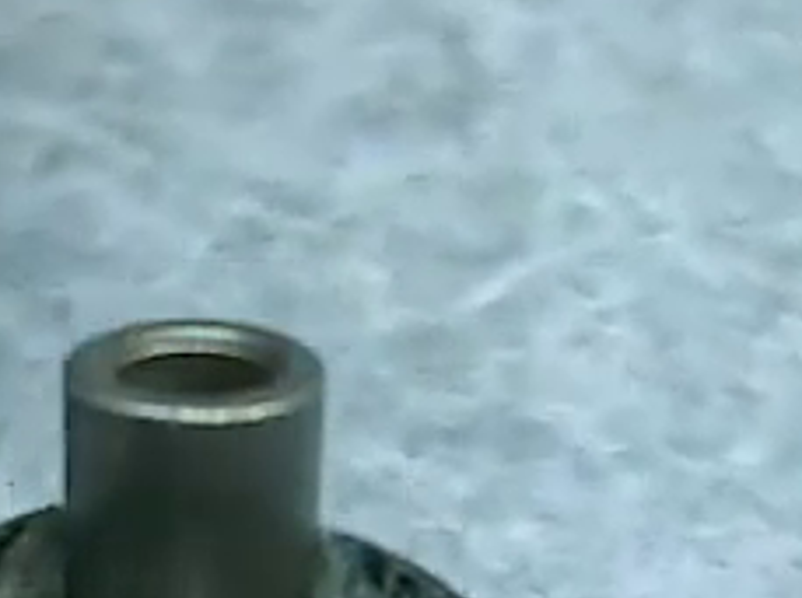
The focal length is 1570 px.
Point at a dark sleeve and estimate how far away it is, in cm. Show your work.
Position in the image: (187, 456)
Edge pixels: (68, 587), (313, 587)
Span in the image = 313 - 68 = 245 px
Actual span ≈ 1.7 cm
Depth = focal length · actual span / span in the image = 1570 · 1.7 / 245 = 10.9 cm
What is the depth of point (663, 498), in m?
0.179
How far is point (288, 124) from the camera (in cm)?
18.3
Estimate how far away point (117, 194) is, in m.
0.182
